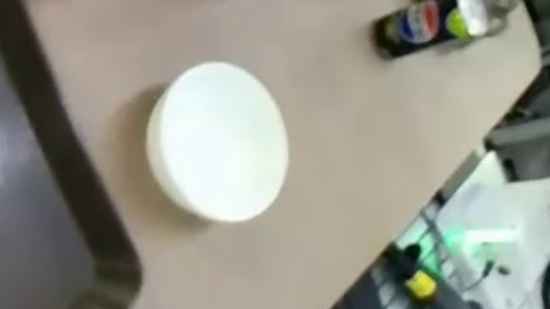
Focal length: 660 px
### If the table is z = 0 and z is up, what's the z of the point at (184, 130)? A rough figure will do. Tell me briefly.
It's 2 in up.

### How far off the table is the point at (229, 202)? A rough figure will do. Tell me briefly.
Its height is 2 in.

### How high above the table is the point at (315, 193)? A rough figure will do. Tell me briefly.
It's 0 in up.

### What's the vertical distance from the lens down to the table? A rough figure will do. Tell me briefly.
The camera is at 16 in.

